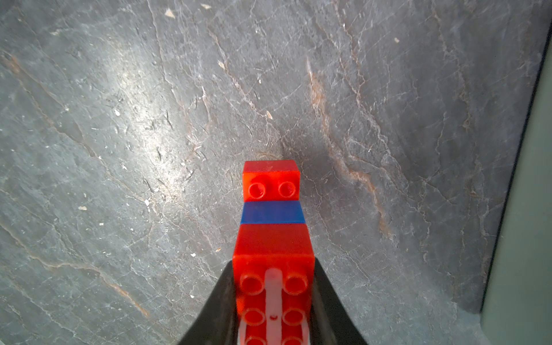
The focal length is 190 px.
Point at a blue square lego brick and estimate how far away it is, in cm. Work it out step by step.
Position in the image: (261, 212)
Opposite edges: (242, 212), (302, 211)
Size in the image = √((302 − 242)² + (212 − 211)²) = 60 px
True size ≈ 3.0 cm
Depth = focal length × true size / size in the image = 190 × 3.0 / 60 = 9.5 cm
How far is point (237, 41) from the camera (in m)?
0.13
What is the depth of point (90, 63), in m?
0.13
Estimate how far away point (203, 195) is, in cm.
16.9
